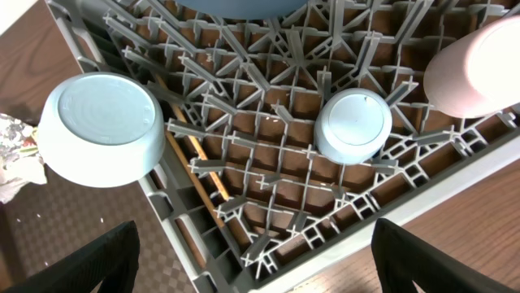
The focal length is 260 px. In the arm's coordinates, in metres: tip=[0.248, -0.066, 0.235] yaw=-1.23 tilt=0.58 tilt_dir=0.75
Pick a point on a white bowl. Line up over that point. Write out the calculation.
White bowl: at (100, 127)
Spot straight below the gripper: (306, 192)
Gap right in the image ≈ -0.171 m
Gap up in the image ≈ 0.064 m
Image right, in the arm's axes = (cos(yaw), sin(yaw)) = (cos(-1.23), sin(-1.23)) = (0.334, -0.942)
Image up, in the arm's axes = (-sin(yaw), cos(yaw)) = (0.942, 0.334)
Move = gap right × image right + gap up × image up = -0.171 × (0.334, -0.942) + 0.064 × (0.942, 0.334) = (0.003, 0.182) m
New position = tip + move = (0.248, -0.066) + (0.003, 0.182) = (0.251, 0.116) m
Length of the move = √(0.003² + 0.182²) = 0.182 m
Lined up to begin with (within 0.02 m)? 0.182 ≥ 0.02, so no
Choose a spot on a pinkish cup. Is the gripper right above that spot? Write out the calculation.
Pinkish cup: at (472, 74)
Spot straight below the gripper: (306, 192)
Gap right in the image ≈ 0.126 m
Gap up in the image ≈ 0.094 m
Image right, in the arm's axes = (cos(yaw), sin(yaw)) = (cos(-1.23), sin(-1.23)) = (0.334, -0.942)
Image up, in the arm's axes = (-sin(yaw), cos(yaw)) = (0.942, 0.334)
Move = gap right × image right + gap up × image up = 0.126 × (0.334, -0.942) + 0.094 × (0.942, 0.334) = (0.131, -0.087) m
New position = tip + move = (0.248, -0.066) + (0.131, -0.087) = (0.379, -0.153) m
Length of the move = √(0.131² + (-0.087)²) = 0.157 m
Lined up (within 0.02 m)? 0.157 ≥ 0.02, so no
